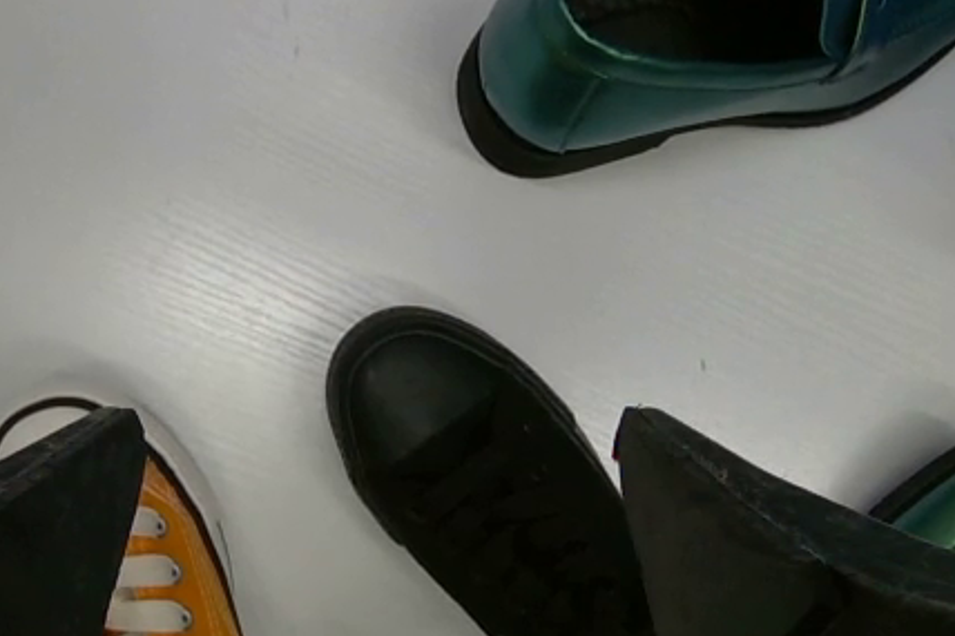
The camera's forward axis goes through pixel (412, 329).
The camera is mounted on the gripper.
in camera coordinates (x right, y down, z forward), what is the position of the black shoe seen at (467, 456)? use millimetres. Answer: (21, 48, 328)
